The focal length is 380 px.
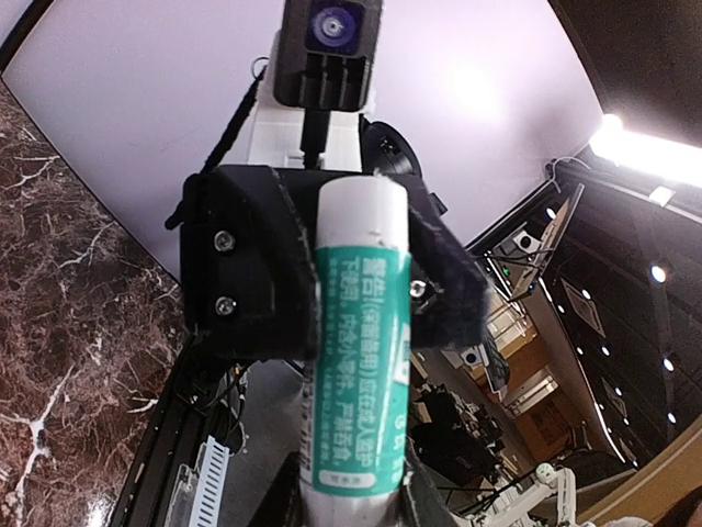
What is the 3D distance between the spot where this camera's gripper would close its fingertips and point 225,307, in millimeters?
64

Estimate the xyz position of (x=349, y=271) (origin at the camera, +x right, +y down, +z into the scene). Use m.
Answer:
(0.002, 0.001, 0.076)

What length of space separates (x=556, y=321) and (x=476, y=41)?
18.729ft

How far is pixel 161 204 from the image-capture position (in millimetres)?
675

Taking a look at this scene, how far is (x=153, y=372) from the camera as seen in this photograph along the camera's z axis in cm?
46.7

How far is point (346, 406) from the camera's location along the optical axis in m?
0.070

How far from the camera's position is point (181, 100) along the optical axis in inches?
23.94

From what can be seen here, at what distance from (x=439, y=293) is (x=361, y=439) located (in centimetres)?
4.1

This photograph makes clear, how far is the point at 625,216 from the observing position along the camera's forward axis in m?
2.918

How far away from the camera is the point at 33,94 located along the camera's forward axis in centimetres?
55.6

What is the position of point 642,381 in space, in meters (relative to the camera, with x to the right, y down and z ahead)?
(3.956, 1.529, 3.692)

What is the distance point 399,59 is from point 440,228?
63.2cm

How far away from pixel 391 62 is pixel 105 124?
1.838ft

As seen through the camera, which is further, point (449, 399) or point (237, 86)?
point (449, 399)

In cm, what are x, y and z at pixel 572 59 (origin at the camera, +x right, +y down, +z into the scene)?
(48.5, -43.1, 60.8)

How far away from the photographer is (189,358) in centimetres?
54.5

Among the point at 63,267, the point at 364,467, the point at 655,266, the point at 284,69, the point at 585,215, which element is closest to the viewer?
the point at 364,467

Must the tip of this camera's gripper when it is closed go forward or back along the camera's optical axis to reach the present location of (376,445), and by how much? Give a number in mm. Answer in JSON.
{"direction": "back", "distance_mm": 24}

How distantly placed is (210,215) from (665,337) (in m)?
4.529

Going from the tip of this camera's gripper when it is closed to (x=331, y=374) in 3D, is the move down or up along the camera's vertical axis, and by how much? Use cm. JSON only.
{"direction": "up", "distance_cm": 3.2}

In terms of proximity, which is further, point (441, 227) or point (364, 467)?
point (441, 227)

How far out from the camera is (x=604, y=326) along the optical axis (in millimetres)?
4226

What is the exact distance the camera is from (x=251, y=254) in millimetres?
119

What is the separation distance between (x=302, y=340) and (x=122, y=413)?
0.429 meters

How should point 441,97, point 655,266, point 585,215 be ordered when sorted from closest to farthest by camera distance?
point 441,97
point 655,266
point 585,215

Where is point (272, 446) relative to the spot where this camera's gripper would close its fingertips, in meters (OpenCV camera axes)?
(-0.117, 0.247, 0.479)

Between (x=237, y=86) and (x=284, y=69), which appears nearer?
(x=284, y=69)
